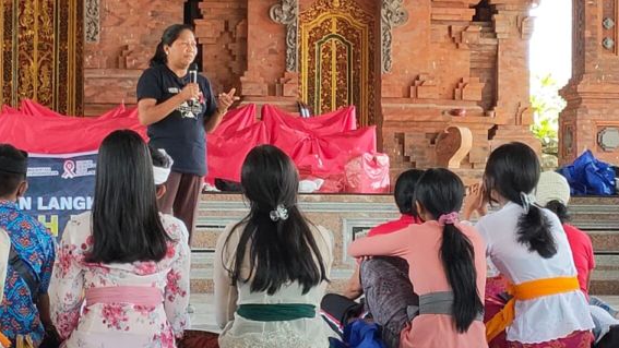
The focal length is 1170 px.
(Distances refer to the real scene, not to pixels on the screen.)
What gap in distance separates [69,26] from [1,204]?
9.09m

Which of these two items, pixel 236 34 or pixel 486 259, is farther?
pixel 236 34

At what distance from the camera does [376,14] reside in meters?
13.8

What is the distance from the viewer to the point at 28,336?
174 inches

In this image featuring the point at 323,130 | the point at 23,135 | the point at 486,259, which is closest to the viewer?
the point at 486,259

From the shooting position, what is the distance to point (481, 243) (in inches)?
177

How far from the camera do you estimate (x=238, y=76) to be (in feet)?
43.9

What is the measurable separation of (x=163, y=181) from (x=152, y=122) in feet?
2.11

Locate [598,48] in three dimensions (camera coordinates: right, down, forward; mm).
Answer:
(2655, -1153, 10805)

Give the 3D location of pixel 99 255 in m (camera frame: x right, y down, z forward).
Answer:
(-0.70, 0.27, 3.93)

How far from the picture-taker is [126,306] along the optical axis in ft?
13.1

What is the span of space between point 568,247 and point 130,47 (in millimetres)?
8768

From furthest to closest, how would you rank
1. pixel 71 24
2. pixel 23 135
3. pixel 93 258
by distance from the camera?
pixel 71 24
pixel 23 135
pixel 93 258

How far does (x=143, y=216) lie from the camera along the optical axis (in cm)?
393

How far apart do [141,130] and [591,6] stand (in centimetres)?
454

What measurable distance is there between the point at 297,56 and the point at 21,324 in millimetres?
9122

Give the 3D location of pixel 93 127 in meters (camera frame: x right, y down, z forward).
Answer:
(-1.53, -0.33, 8.31)

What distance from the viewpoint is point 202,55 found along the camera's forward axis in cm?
1344

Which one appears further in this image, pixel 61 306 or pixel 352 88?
pixel 352 88

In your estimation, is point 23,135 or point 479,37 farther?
point 479,37

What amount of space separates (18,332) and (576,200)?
15.8 feet

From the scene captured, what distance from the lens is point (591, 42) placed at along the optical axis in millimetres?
10788

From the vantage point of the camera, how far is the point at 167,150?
18.3 feet
